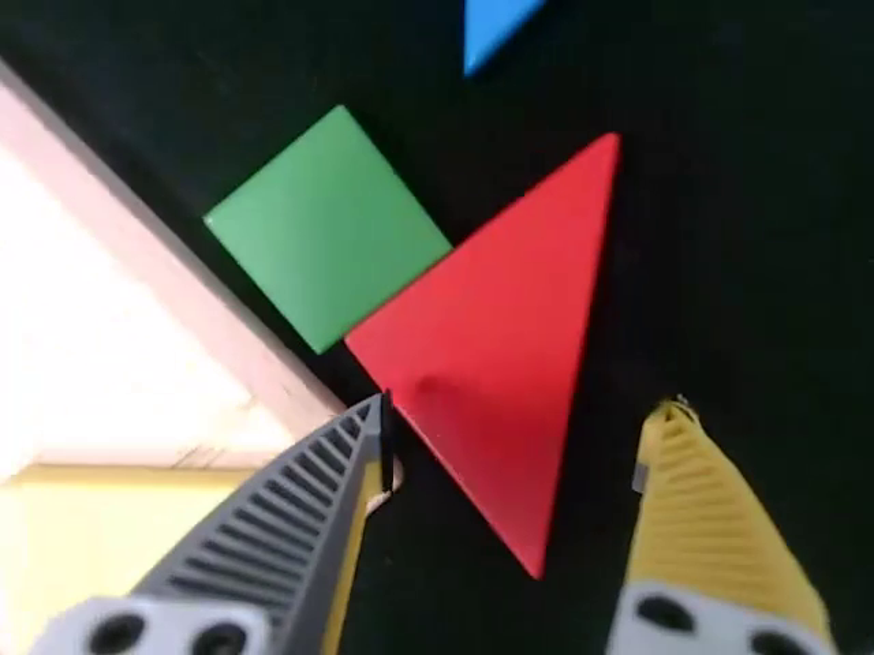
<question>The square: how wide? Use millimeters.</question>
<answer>35</answer>
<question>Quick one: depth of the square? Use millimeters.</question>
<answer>121</answer>
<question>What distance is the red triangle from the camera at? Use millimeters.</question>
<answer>128</answer>
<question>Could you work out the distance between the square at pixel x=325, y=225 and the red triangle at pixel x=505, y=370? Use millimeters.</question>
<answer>47</answer>
